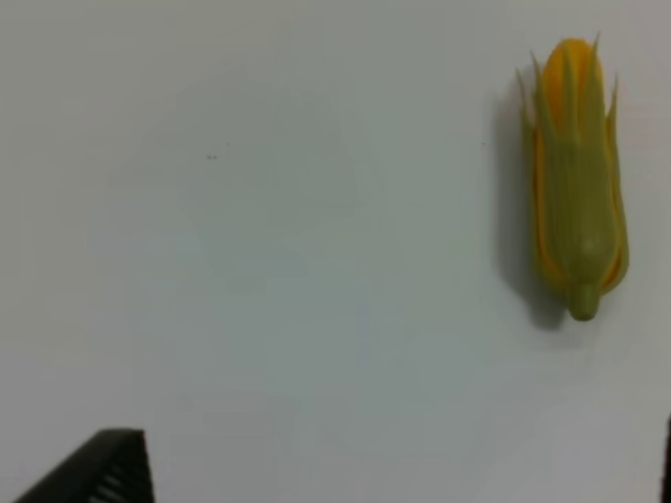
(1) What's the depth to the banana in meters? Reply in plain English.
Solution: I can't tell, because I don't see any banana.
(2) What's the camera's distance to the surface at (530, 491) in meters? Reply in plain English.
Solution: 0.367 m or so.
